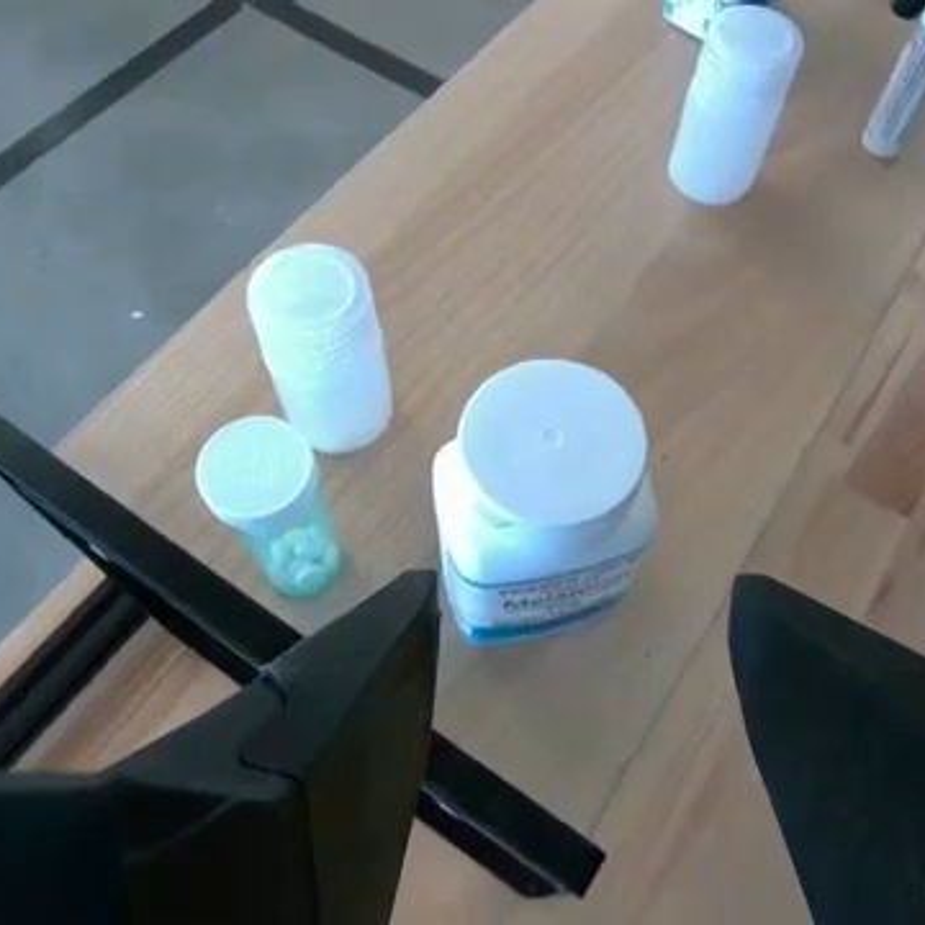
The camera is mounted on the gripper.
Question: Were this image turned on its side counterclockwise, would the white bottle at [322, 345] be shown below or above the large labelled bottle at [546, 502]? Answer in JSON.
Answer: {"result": "below"}

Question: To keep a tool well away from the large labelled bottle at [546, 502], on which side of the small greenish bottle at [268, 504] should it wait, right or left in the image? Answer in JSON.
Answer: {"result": "left"}

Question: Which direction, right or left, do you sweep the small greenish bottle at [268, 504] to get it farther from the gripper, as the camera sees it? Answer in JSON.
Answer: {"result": "left"}

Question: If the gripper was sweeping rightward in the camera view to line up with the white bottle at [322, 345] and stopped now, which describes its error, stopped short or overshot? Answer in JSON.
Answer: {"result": "overshot"}

